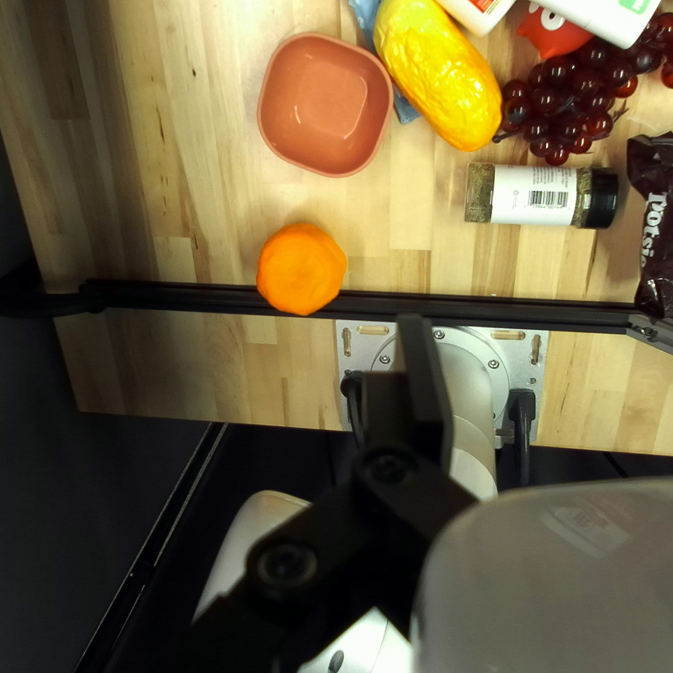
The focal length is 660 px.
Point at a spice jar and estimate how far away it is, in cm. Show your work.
Pixel: (518, 195)
Edge pixels: (466, 192), (617, 199)
Size in pixels = sqrt((617 - 466)**2 + (199 - 192)**2) = 151 px
Actual size ~ 10.6 cm
Distance from the camera = focal length * actual size / size in pixels = 660 * 10.6 / 151 = 46.3 cm
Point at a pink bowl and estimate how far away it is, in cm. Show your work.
Pixel: (328, 85)
Edge pixels: (303, 168), (345, 42)
Size in pixels = sqrt((345 - 303)**2 + (168 - 42)**2) = 133 px
Actual size ~ 9.5 cm
Distance from the camera = focal length * actual size / size in pixels = 660 * 9.5 / 133 = 47.1 cm
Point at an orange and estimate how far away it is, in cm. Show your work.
Pixel: (303, 260)
Edge pixels: (290, 312), (312, 224)
Size in pixels = sqrt((312 - 290)**2 + (312 - 224)**2) = 91 px
Actual size ~ 7.2 cm
Distance from the camera = focal length * actual size / size in pixels = 660 * 7.2 / 91 = 52.2 cm
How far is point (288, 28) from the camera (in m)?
0.487
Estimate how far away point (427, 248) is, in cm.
55.4
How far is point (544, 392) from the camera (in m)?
0.605
